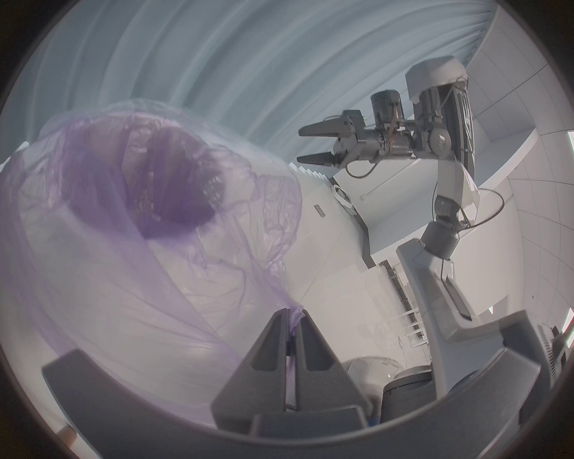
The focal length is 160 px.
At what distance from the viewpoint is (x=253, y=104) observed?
1.723 ft

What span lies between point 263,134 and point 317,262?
0.727 metres

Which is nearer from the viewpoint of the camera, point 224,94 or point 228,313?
point 228,313

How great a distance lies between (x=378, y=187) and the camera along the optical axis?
209.2 centimetres

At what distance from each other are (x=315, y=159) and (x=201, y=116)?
18.34 inches

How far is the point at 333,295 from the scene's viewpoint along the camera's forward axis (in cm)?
72.6

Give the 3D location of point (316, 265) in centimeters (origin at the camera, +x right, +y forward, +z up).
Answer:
(14.8, 75.2, -17.8)

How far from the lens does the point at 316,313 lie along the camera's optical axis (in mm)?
557

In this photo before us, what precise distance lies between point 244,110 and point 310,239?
70.2 centimetres

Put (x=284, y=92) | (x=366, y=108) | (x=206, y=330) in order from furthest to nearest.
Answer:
(x=366, y=108) > (x=284, y=92) > (x=206, y=330)

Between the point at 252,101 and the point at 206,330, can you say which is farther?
the point at 252,101

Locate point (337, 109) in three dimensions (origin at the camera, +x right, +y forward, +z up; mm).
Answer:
(325, 806, 765)

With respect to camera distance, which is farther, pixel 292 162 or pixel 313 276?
pixel 292 162

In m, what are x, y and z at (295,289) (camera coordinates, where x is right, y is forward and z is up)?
(0.031, 0.546, -0.220)

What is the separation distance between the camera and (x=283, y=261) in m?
0.584

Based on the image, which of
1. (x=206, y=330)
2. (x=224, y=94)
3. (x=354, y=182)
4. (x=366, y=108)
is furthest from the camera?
(x=354, y=182)

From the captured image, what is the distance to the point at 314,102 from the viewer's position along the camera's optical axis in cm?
66.0

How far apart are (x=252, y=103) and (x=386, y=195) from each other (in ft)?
7.403

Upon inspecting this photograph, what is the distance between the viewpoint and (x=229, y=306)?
31.1cm

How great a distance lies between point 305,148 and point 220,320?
3.942 feet

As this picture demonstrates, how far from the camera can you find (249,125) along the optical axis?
0.593 metres

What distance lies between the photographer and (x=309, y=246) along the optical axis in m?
0.796

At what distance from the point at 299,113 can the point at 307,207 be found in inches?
22.95
